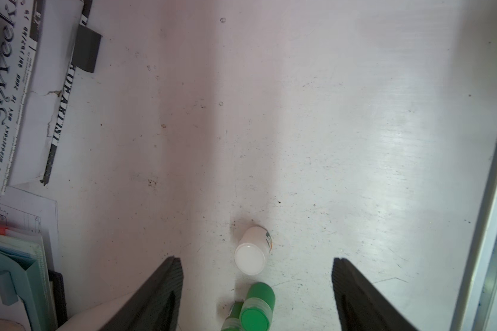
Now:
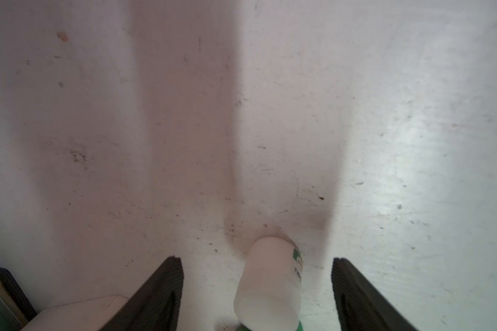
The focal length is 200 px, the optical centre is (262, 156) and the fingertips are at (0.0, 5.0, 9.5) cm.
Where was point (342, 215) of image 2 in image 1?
[289, 211]
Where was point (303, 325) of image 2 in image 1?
[275, 293]
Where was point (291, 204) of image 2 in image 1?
[265, 206]
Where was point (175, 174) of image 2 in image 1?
[206, 192]
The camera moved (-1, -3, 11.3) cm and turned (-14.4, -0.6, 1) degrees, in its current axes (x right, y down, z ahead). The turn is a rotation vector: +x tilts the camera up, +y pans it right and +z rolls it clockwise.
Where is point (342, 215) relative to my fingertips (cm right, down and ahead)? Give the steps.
Match in image 1: (289, 211)
Lens distortion: small, but non-square pixels can throw off triangulation
Depth by eye ≈ 10.4 cm
Right of the camera ≈ 4.1 cm
Down from the camera ≈ 2.8 cm
Offset = (right, down, depth) - fingertips = (4.1, 2.8, 10.4) - (0.0, 5.0, 9.5) = (4.1, -2.2, 0.9) cm
Would the fingertips close on that exact spot? no
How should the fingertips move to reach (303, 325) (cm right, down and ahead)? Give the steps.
Match in image 1: (275, 293)
Lens distortion: small
Corrected for the turn = (275, 293) rotated by (14.4, 0.6, -1) degrees = (277, 229)
Shift in y = 229 - 325 = -96 px
Pixels from centre = 229 - 156 = 73 px
Depth = (focal length * move down - pixels from centre * move ahead) / shift = (200 * (-3) - 73 * 11.3) / (-96) = (-600 - 824.9) / (-96) = -1424.9 / (-96) = 14.8 cm
Right of the camera ≈ 3.0 cm
Down from the camera ≈ 11.7 cm
Offset = (right, down, depth) - fingertips = (3.0, 11.7, 14.8) - (0.0, 5.0, 9.5) = (3.0, 6.7, 5.3) cm
Would the fingertips close on that exact spot? no
